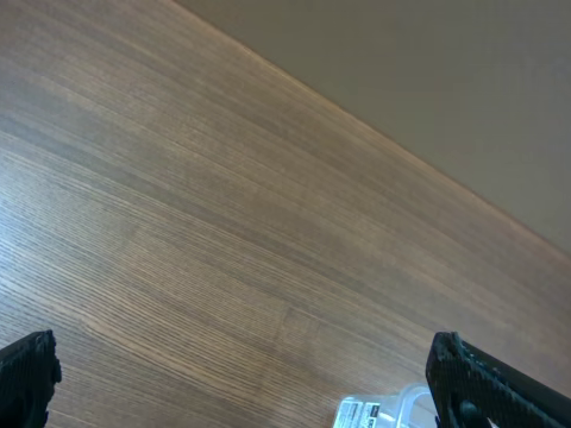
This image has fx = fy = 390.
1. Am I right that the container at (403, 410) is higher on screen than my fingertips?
no
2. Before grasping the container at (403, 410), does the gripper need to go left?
no
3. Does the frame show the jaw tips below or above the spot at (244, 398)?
above
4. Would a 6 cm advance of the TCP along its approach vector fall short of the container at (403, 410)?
yes
